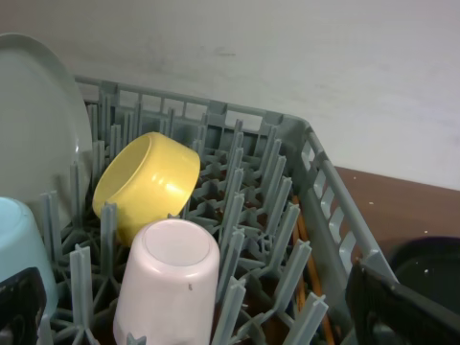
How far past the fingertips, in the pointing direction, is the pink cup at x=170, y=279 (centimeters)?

6.3 cm.

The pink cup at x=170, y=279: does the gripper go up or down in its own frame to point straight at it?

Down.

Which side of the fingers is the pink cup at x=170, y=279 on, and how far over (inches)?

0.6 in to the left.

